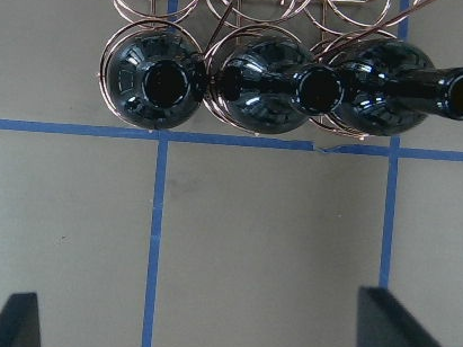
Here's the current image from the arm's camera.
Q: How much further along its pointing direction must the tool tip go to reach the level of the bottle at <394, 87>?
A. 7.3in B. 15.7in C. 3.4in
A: A
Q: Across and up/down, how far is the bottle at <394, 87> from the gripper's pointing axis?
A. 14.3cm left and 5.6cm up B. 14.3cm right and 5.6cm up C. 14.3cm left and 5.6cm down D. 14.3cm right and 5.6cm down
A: B
